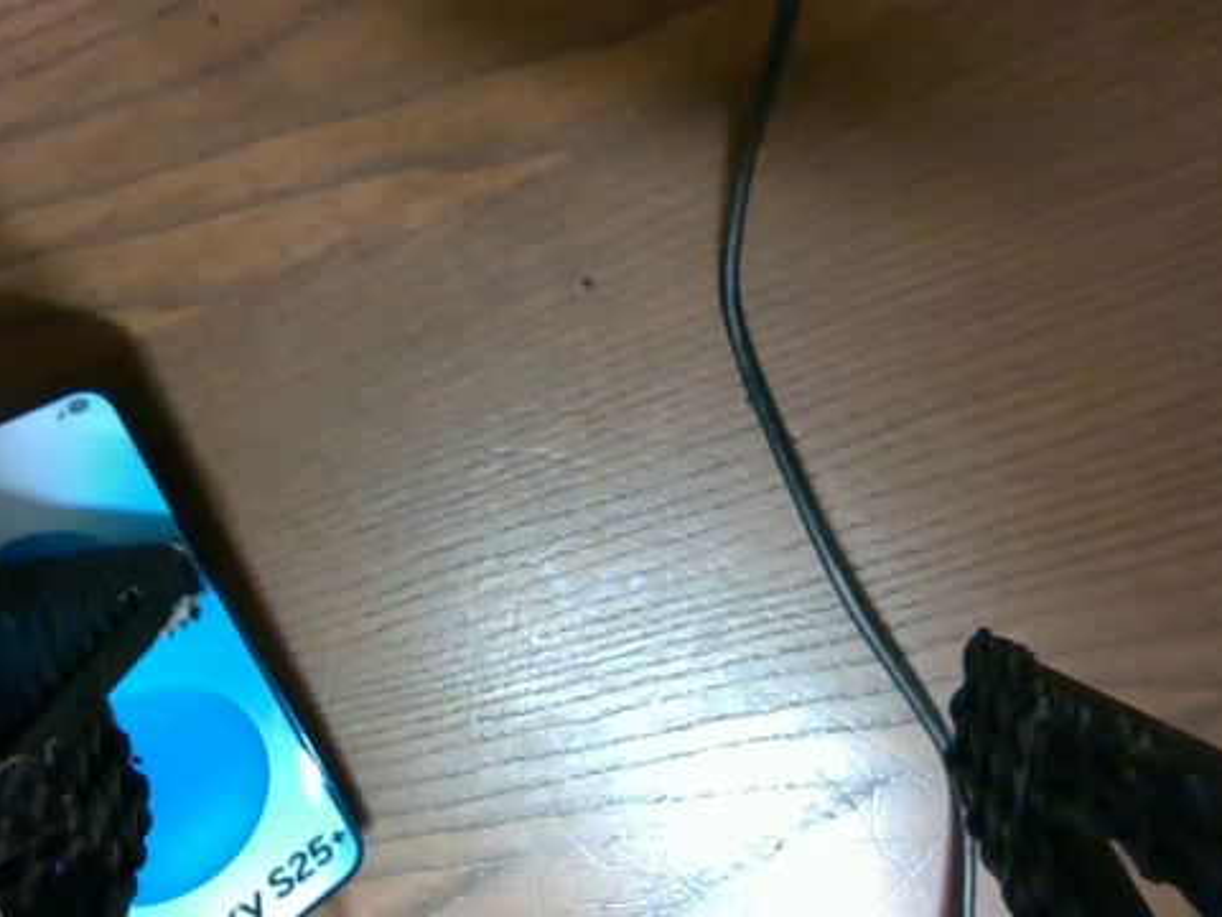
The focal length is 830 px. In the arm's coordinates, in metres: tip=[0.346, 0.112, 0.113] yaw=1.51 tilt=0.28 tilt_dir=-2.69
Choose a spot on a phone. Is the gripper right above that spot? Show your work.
Phone: pixel (34, 487)
Spot straight below the gripper: (586, 505)
Offset right in the picture ≈ -0.137 m
Offset up in the picture ≈ 0.006 m
Picture right, in the arm's axes = (cos(yaw), sin(yaw)) = (cos(1.51), sin(1.51)) = (0.061, 0.998)
Picture up, in the arm's axes = (-sin(yaw), cos(yaw)) = (-0.998, 0.061)
Move = offset right × picture right + offset up × picture up = -0.137 × (0.061, 0.998) + 0.006 × (-0.998, 0.061) = (-0.014, -0.136) m
Goal = tip + move = (0.346, 0.112) + (-0.014, -0.136) = (0.332, -0.024) m
Distance to move = √((-0.014)² + (-0.136)²) = 0.137 m
Lined up (within 0.02 m)? 0.137 ≥ 0.02, so no
